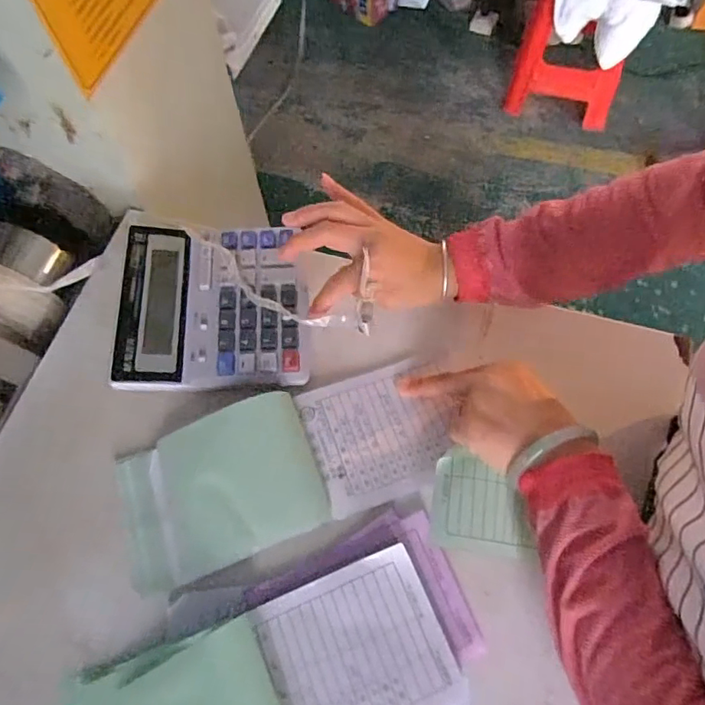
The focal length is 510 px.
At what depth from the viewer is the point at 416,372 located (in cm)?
44.7

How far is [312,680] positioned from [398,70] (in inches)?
77.16

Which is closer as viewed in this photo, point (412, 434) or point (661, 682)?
point (661, 682)

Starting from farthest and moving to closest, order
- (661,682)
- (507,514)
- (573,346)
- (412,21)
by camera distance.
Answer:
(412,21)
(573,346)
(507,514)
(661,682)

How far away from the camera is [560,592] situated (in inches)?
12.10

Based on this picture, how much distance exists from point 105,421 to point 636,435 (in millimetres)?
436

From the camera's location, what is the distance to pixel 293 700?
1.124 ft

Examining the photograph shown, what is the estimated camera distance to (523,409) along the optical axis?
35.4cm

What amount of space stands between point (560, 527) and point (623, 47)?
1607 millimetres

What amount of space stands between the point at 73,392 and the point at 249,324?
0.149 m

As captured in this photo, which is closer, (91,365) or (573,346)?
(91,365)

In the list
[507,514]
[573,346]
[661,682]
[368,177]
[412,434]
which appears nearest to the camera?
[661,682]

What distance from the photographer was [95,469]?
0.408m

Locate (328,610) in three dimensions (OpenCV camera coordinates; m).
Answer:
(-0.018, 0.184, 0.368)

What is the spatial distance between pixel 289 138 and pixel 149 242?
4.529 ft

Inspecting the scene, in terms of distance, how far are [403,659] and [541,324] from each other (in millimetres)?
296

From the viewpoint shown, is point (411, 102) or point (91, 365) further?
point (411, 102)

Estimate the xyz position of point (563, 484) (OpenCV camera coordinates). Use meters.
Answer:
(0.132, 0.082, 0.323)

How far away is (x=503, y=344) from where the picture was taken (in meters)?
0.468

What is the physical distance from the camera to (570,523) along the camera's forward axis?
310mm

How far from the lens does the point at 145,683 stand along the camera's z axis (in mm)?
344

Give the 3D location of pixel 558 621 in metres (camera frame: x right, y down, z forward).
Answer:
(0.122, 0.160, 0.308)

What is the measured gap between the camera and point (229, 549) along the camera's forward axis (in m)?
0.368
